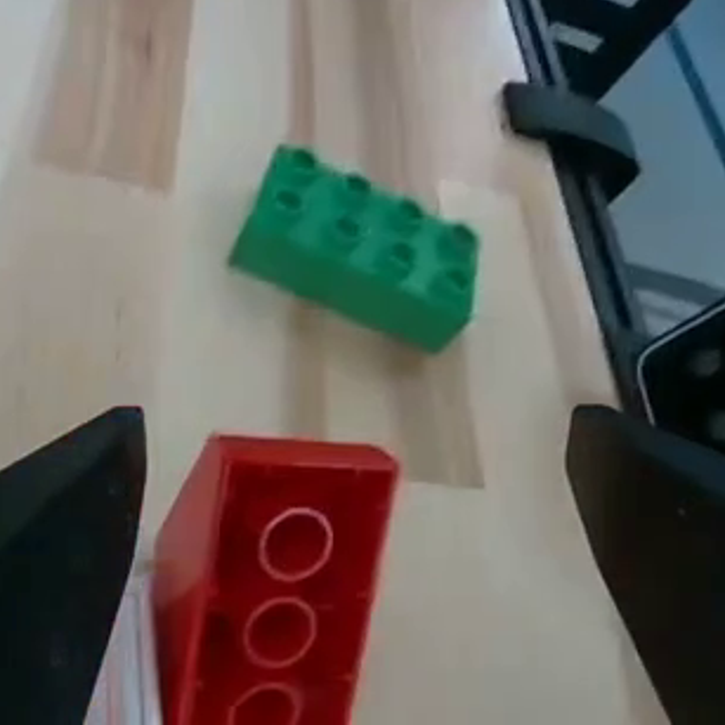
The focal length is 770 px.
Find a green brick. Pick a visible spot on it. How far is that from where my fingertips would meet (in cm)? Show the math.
Where the fingertips would meet: at (370, 441), depth ≈ 11.0 cm
Green brick: at (353, 270), depth ≈ 19.9 cm
Forward = object depth - fingertip depth = 19.9 - 11.0 = 8.9 cm
Right of the fingertips ≈ 0.4 cm
Down from the fingertips ≈ -2.9 cm
Distance = √(forward² + right² + down²) = √(8.9² + 0.4² + (-2.9)²) = 9.4 cm
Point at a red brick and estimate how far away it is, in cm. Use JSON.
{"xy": [275, 582], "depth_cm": 12.8}
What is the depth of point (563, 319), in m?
0.24
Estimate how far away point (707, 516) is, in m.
0.08
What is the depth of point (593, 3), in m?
0.55
